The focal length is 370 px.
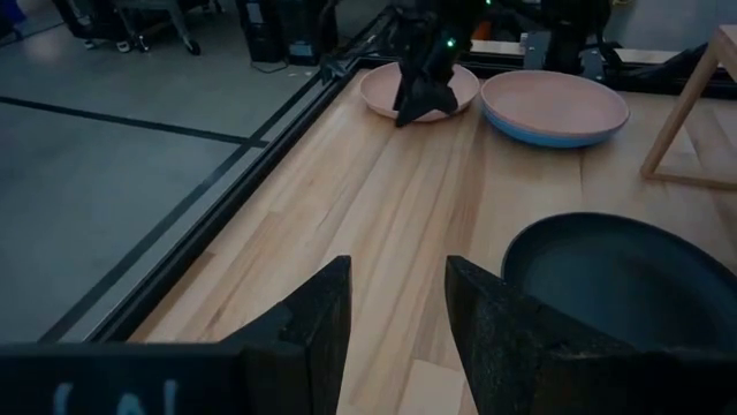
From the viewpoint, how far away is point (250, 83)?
283.2 centimetres

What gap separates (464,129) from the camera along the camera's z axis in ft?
1.79

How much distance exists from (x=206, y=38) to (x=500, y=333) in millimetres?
4248

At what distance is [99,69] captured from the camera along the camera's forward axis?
3.23m

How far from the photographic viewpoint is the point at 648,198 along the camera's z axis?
0.42 metres

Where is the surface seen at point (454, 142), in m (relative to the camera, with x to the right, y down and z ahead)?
(0.116, -0.097, 0.523)

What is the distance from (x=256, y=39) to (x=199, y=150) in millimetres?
1345

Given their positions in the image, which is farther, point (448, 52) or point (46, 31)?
point (46, 31)

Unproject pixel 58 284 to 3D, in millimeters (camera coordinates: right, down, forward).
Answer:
(-1283, 296, 1511)

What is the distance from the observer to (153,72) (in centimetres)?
312.3

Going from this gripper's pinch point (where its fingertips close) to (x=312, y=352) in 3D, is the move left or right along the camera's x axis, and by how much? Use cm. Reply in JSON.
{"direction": "left", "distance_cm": 2.0}

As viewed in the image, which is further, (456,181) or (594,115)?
(594,115)

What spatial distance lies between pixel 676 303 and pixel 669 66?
44.0 centimetres

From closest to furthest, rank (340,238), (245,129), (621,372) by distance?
(621,372) → (340,238) → (245,129)

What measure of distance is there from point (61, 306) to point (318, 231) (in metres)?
1.56

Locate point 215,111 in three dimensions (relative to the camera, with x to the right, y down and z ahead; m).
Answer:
(-1.061, -0.686, 2.538)

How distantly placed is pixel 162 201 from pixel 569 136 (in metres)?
1.90

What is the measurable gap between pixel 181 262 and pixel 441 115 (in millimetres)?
402

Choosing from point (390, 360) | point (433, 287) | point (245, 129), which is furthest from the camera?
point (245, 129)

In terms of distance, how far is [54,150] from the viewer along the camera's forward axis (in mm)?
2293

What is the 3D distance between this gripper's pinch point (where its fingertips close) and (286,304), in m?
0.04

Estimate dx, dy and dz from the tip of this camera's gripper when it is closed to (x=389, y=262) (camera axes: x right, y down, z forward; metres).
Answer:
(0.009, 0.032, 0.269)

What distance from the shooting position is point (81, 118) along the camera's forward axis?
258.9cm

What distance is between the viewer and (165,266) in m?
0.38

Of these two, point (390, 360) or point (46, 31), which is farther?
point (46, 31)

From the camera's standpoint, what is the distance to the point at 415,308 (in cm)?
33.7

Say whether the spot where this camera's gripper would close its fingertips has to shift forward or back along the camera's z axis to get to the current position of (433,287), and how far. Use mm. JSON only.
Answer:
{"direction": "forward", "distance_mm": 243}
